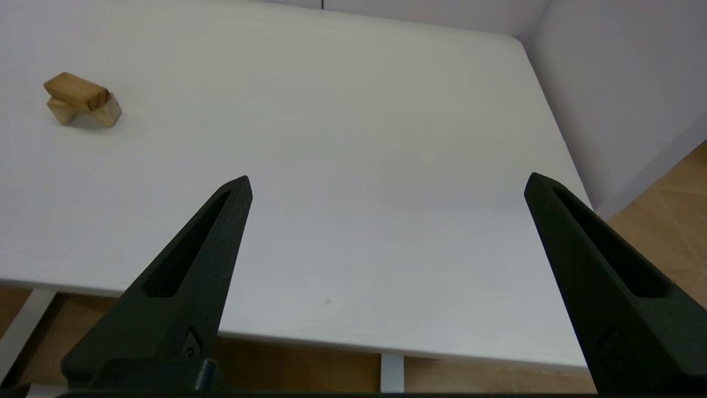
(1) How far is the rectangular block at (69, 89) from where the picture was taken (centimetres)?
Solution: Roughly 39.3 cm
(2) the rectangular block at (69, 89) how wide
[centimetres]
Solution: Roughly 3.3 cm
